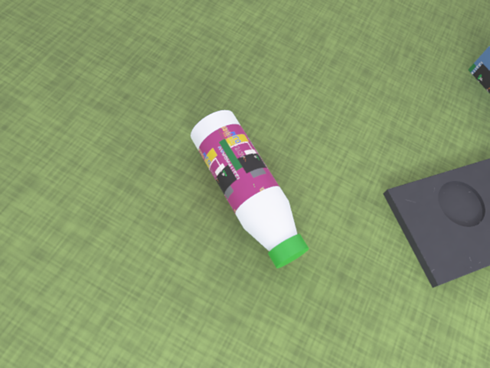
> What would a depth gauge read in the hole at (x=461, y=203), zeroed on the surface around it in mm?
4
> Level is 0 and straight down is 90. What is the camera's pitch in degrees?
62
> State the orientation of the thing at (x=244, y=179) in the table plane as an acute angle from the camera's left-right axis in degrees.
60
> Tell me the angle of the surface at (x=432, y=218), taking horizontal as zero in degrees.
0
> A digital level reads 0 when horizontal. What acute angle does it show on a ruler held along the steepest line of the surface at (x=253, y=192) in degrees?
20
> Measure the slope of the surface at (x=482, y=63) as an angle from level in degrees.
90
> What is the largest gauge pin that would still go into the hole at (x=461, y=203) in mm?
46
